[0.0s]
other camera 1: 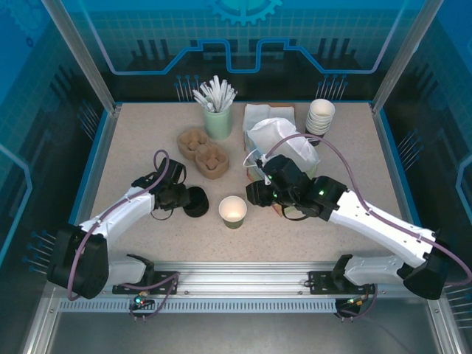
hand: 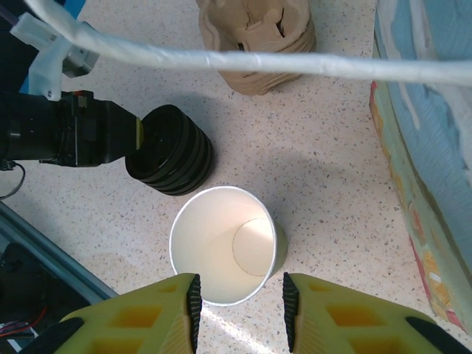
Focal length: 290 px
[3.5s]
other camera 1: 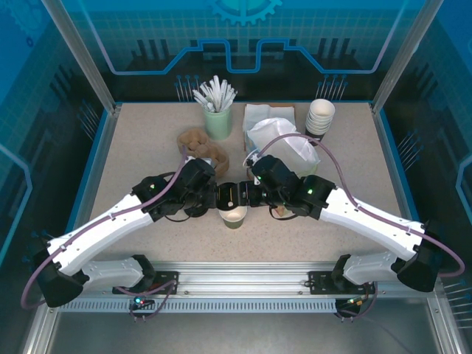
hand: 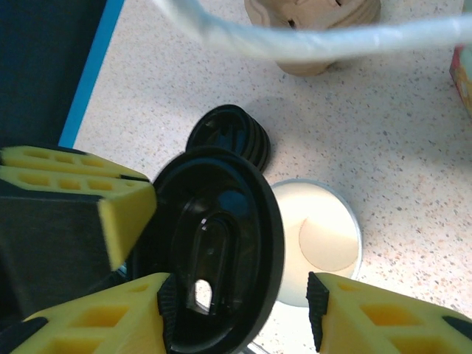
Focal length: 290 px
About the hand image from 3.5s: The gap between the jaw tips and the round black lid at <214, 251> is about 4.3 centimetres.
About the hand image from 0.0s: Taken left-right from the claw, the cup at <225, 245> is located 1.5 centimetres left.
